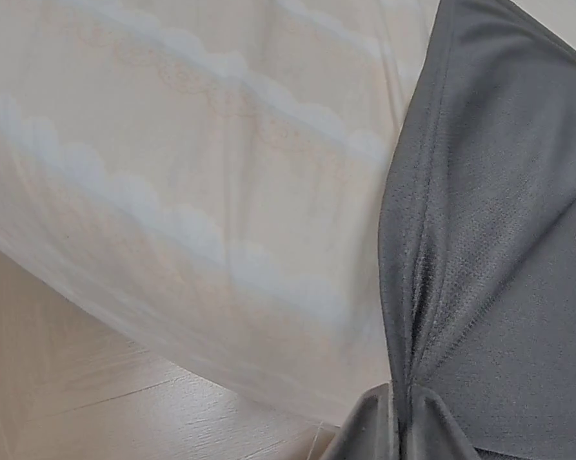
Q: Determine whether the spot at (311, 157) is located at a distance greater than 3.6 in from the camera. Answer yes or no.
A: yes
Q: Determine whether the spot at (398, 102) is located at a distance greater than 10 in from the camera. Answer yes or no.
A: no
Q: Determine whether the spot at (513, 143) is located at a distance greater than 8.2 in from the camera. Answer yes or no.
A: no
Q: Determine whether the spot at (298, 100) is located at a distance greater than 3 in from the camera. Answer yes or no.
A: yes
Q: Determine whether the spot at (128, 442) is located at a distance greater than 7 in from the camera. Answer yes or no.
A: yes
